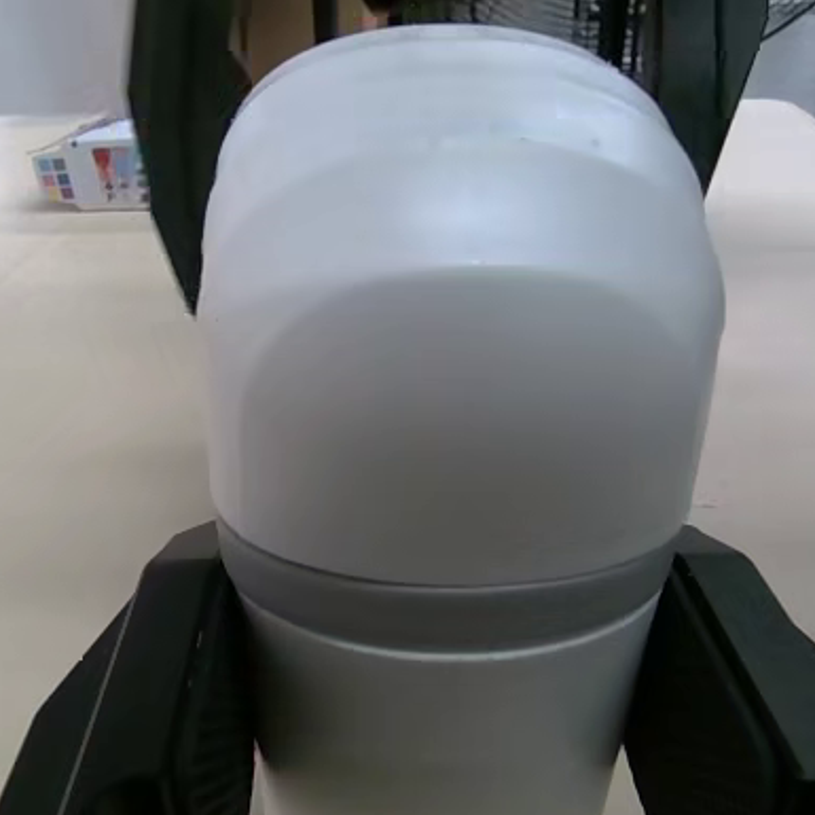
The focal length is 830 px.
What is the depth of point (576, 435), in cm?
6.0
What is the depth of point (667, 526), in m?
0.068
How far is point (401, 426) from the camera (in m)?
0.059
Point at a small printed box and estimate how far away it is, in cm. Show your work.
Position in the image: (87, 168)
Endpoints: (91, 123), (91, 208)
Size in the image = 208 - 123 = 85 px
Actual size ~ 4.1 cm
Distance from the camera = focal length * actual size / size in the image = 830 * 4.1 / 85 = 40.0 cm
